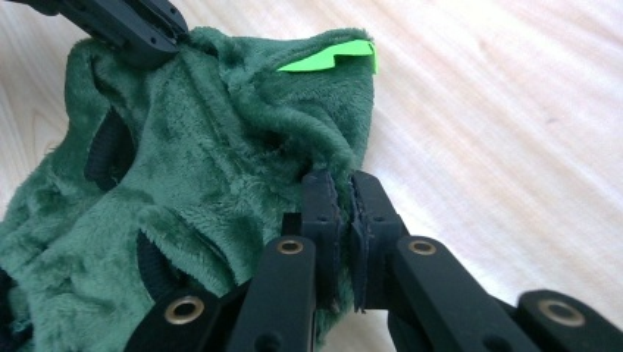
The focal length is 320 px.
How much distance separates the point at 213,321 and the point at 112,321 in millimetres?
91

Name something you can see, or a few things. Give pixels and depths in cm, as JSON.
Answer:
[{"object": "fleece", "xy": [199, 182], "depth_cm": 11.8}]

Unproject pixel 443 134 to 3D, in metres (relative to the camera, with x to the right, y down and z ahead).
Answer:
(0.069, -0.022, 0.165)

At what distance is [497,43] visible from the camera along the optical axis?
179mm

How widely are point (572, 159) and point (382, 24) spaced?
12.5cm

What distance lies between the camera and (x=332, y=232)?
0.262ft

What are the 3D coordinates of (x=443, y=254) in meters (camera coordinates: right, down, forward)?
(0.029, 0.017, 0.070)

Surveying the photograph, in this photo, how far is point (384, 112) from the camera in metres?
0.173

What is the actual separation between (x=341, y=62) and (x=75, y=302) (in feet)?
0.455

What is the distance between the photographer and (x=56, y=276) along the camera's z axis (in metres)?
0.128

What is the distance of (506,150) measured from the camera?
158 millimetres

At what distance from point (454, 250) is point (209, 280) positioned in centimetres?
10.9

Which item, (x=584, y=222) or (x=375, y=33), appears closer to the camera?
(x=584, y=222)

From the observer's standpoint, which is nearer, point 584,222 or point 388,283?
point 388,283

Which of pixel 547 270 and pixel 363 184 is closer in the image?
pixel 363 184

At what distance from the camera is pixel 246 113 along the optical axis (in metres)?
0.120

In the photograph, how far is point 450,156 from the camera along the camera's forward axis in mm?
161

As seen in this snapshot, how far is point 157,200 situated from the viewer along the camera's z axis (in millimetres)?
125
